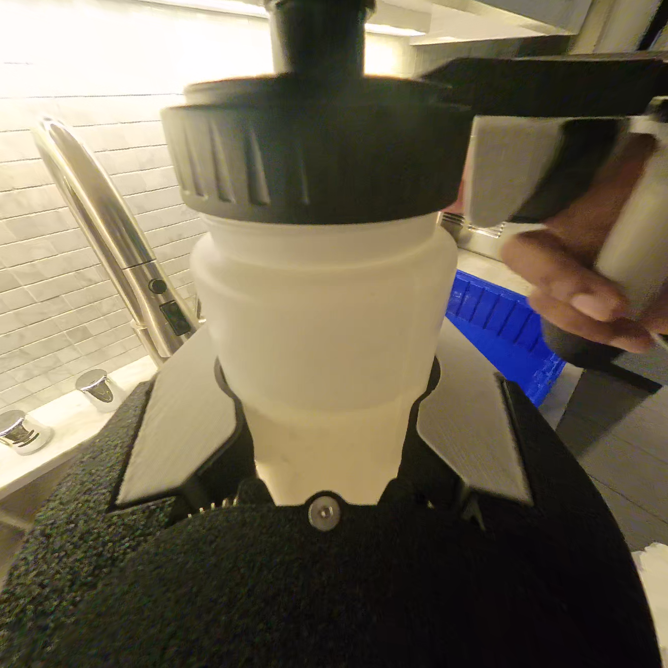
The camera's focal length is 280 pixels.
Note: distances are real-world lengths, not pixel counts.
The direct distance between the spot at column 40, row 287 and the spot at column 6, row 400 works out to 19.4 cm.
The estimated depth of the spot at column 40, row 287 from the camera is 40.0 cm.
In camera coordinates, the spot at column 407, row 61 has a depth of 65.4 cm.
In this image, the spot at column 6, row 400 is behind the spot at column 205, row 336 by roughly 32.9 cm.
The camera sees the spot at column 603, row 466 at a depth of 124.6 cm.
Along the camera's viewing axis, the spot at column 557, row 487 is 6.0 cm out.
The Euclidean distance from the spot at column 603, row 466 to the spot at column 408, row 483 measures 176.6 cm.
